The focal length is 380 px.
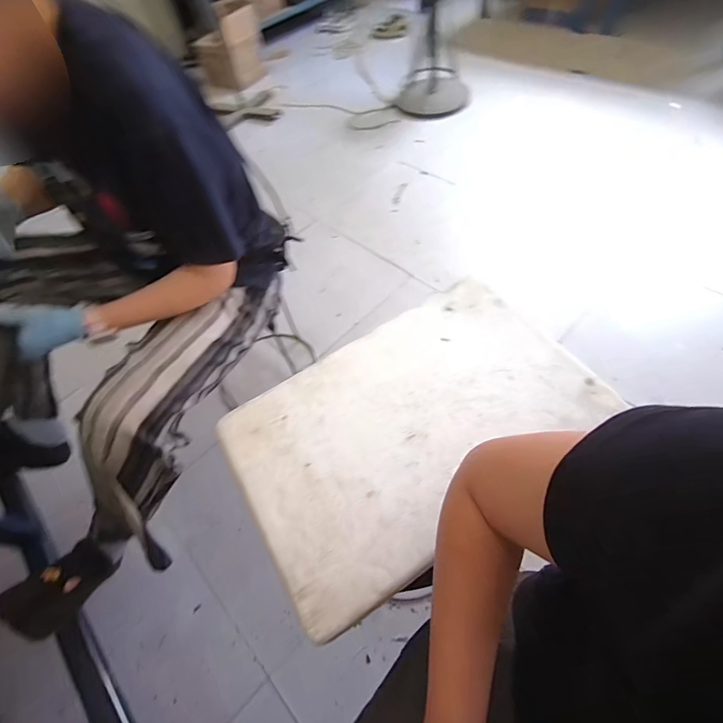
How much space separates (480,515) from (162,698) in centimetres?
104.2

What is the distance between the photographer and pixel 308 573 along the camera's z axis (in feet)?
1.321

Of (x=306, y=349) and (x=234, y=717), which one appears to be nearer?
(x=234, y=717)

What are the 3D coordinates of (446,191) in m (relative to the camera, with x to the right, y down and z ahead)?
(0.450, -0.904, 2.018)

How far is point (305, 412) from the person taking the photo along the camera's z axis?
19.80 inches

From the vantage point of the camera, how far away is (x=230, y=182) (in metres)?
0.649

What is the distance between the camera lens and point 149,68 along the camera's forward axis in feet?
1.615

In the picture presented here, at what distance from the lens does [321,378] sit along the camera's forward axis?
52.8 cm

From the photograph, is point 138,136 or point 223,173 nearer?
point 138,136

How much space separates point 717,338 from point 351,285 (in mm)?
1351

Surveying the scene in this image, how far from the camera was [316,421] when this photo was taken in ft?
1.620

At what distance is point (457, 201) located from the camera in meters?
1.987

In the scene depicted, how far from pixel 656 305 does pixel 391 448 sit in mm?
1437

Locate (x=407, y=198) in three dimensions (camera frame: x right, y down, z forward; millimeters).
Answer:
(230, -808, 1877)

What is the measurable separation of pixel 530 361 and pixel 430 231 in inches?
56.35

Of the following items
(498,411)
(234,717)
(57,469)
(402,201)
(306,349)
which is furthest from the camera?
(402,201)

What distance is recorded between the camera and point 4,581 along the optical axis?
0.696m

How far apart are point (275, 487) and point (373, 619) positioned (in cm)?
69.1

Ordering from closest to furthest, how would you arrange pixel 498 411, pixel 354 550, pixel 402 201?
pixel 354 550
pixel 498 411
pixel 402 201

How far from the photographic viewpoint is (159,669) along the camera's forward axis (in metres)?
0.913

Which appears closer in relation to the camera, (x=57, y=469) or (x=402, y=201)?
(x=57, y=469)

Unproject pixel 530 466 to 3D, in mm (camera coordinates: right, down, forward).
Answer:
(126, 78, 281)

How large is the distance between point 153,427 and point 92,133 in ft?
1.337
